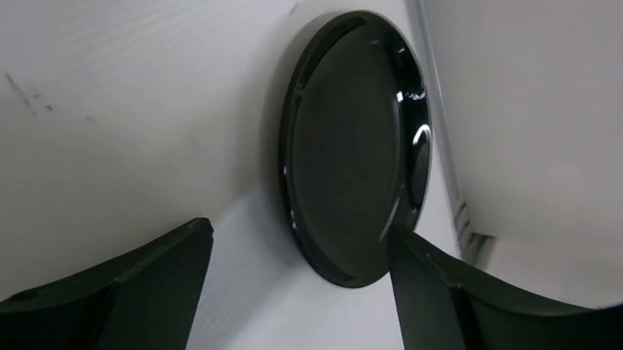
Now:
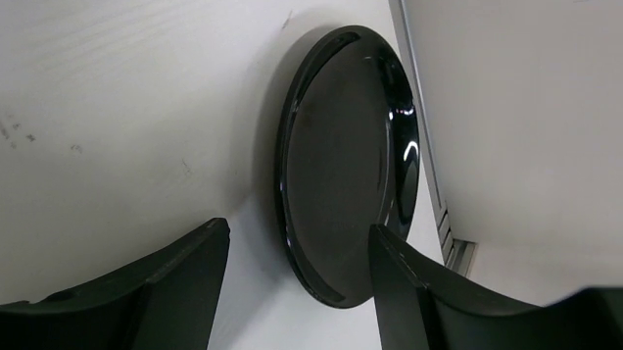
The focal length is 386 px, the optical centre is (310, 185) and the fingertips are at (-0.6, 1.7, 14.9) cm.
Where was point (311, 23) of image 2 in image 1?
[320, 8]
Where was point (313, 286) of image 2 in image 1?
[322, 267]
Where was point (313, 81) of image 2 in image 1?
[319, 66]
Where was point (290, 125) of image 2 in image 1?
[294, 110]
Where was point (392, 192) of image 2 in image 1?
[402, 178]
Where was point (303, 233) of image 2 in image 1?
[310, 217]
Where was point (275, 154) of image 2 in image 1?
[279, 140]
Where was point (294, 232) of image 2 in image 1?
[301, 215]
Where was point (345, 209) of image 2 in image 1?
[353, 194]
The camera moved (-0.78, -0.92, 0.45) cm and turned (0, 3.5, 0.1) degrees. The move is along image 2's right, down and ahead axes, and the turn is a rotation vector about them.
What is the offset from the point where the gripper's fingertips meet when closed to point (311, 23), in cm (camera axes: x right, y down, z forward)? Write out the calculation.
Match in image 1: (320, 8)
Lens distortion: small
Corrected for the turn = (320, 8) rotated by (0, -3.5, -0.1) degrees = (296, 8)
Disparity in x = 296 - 311 = -15 px
Pixels from centre = 296 - 310 = -14 px
Depth = (focal length × move right - pixels from centre × move ahead) / disparity = (386 × (-0.78) - (-14) × 0.45) / (-15) = (-301.08 - (-6.3)) / (-15) = -294.78 / (-15) = 19.7 cm
Right of the camera = (x - centre x) × depth / focal length = (311 - 310) × 19.7 / 386 = 0.1 cm
Down from the camera = (y - centre y) × depth / focal length = (23 - 185) × 19.7 / 386 = -8.3 cm
Offset = (right, down, depth) - fingertips = (0.1, -8.3, 19.7) - (-0.6, 1.7, 14.9) = (0.7, -10.0, 4.8) cm
Between the fingers? no
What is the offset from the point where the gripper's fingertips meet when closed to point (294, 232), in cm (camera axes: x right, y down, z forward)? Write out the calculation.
Match in image 1: (301, 215)
Lens distortion: small
Corrected for the turn = (301, 215) rotated by (0, -3.5, -0.1) degrees = (277, 215)
Disparity in x = 277 - 294 = -17 px
Pixels from centre = 277 - 310 = -33 px
Depth = (focal length × move right - pixels from centre × move ahead) / disparity = (386 × (-0.78) - (-33) × 0.45) / (-17) = (-301.08 - (-14.85)) / (-17) = -286.23 / (-17) = 16.8 cm
Right of the camera = (x - centre x) × depth / focal length = (294 - 310) × 16.8 / 386 = -0.7 cm
Down from the camera = (y - centre y) × depth / focal length = (232 - 185) × 16.8 / 386 = 2.0 cm
Offset = (right, down, depth) - fingertips = (-0.7, 2.0, 16.8) - (-0.6, 1.7, 14.9) = (-0.1, 0.3, 1.9) cm
Between the fingers? maybe
